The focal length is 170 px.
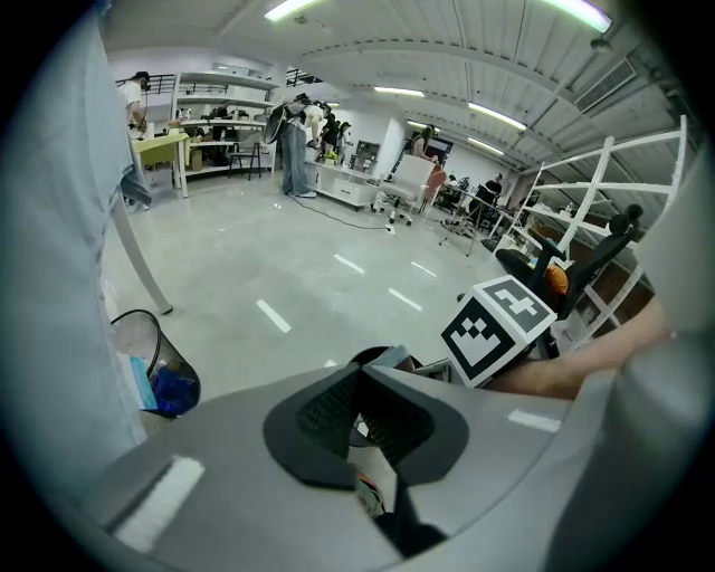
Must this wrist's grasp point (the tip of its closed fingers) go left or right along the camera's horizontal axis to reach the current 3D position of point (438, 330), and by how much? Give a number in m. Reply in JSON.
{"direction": "right", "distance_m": 0.437}

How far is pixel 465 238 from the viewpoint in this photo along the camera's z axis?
2.594 m

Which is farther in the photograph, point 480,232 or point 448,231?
point 480,232

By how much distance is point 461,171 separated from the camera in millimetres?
4319

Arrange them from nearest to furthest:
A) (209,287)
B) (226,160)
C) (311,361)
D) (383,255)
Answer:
(311,361) < (209,287) < (383,255) < (226,160)

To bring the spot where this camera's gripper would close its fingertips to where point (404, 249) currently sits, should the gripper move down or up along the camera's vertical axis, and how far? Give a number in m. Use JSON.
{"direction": "up", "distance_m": 0.352}

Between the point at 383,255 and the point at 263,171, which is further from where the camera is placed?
the point at 263,171

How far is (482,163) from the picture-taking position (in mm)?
3860

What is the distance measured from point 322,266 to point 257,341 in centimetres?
56.8

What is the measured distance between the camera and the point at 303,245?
3.714ft

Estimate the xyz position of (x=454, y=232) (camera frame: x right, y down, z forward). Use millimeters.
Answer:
(1682, -843, 2580)

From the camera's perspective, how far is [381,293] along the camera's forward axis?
947mm

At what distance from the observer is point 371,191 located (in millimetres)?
2057

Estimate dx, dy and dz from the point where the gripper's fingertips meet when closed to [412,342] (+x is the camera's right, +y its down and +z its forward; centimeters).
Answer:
(25.8, 22.6, 62.6)

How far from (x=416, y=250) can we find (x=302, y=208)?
125.9 cm

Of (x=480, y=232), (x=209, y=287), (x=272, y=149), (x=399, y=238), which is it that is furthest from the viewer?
(x=480, y=232)

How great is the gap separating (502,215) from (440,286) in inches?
163.58

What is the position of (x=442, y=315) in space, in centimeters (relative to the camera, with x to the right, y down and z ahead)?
(52.1, 19.9, 92.9)

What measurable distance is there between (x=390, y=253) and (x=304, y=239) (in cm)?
68.5

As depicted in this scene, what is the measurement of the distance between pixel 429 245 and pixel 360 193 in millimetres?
1011

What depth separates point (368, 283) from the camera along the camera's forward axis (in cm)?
98.5

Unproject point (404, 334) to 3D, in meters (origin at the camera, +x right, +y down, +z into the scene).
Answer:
(0.234, 0.248, 0.762)

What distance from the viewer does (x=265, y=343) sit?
56.5 centimetres

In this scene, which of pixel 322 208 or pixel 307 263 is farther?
pixel 322 208

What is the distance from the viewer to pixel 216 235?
3.238 ft

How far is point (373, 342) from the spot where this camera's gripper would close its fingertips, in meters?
0.620

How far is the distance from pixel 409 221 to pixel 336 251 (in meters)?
1.391
